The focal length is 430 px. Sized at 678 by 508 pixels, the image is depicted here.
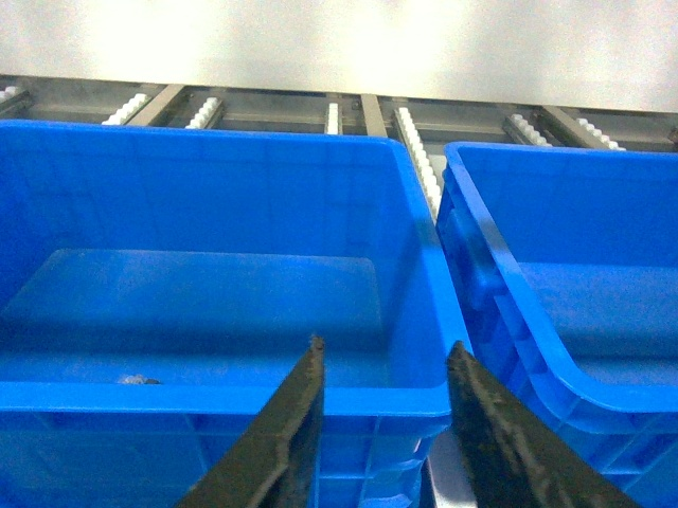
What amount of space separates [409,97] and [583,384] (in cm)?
90.9

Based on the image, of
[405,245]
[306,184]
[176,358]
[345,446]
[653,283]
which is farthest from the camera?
[653,283]

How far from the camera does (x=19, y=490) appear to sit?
0.864 feet

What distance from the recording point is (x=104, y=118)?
0.971 m

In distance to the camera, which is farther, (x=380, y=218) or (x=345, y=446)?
(x=380, y=218)

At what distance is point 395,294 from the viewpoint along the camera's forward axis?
1.322ft

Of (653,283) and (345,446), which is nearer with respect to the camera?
(345,446)

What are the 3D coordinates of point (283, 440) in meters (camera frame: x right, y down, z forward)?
(-0.010, 0.028, 0.069)

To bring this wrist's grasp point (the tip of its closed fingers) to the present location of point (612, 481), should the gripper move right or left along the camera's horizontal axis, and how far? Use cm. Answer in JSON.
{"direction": "right", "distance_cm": 16.1}

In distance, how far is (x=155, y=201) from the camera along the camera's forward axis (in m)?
0.479

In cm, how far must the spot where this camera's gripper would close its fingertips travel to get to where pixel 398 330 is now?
28.1

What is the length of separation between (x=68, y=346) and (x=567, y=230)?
57.9 cm

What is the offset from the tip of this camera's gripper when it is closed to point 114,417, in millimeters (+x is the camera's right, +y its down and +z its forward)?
(-121, 50, 105)

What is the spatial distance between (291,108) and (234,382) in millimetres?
774

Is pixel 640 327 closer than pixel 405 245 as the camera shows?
No

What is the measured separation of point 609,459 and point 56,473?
1.065ft

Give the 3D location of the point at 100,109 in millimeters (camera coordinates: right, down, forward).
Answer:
(-576, -371, 990)

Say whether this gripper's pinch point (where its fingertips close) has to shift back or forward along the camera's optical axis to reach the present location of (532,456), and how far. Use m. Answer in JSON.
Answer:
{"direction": "back", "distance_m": 0.034}

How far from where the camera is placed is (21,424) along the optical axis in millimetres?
211

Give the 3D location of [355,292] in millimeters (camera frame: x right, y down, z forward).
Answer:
(11, 30, 493)

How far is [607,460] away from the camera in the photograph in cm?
25.1

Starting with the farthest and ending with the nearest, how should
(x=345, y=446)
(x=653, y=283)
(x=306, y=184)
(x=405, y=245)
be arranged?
1. (x=653, y=283)
2. (x=306, y=184)
3. (x=405, y=245)
4. (x=345, y=446)

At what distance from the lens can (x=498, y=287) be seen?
308 mm

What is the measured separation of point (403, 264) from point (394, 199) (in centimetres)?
7.9

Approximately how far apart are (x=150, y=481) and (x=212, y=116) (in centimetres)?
84.2

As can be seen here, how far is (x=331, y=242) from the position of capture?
1.708ft

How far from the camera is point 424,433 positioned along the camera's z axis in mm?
227
